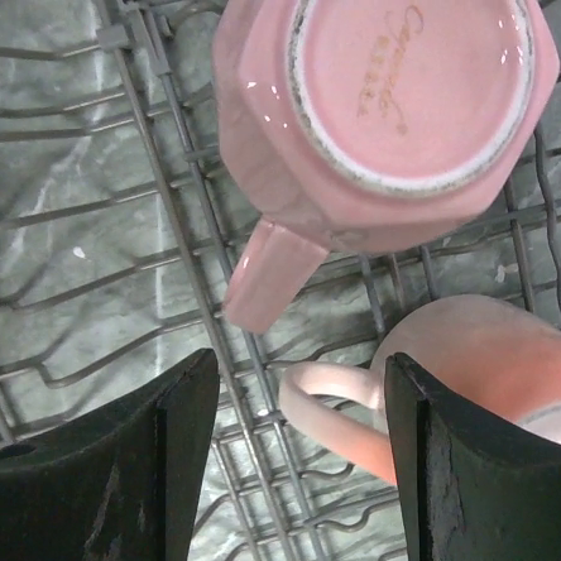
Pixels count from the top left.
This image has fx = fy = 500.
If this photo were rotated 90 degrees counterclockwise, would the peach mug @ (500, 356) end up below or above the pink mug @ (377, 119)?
above
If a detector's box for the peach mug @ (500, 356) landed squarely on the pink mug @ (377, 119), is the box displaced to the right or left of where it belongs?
left
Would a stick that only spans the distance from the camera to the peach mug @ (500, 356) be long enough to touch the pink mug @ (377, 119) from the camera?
yes
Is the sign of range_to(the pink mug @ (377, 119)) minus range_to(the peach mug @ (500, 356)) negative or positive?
negative
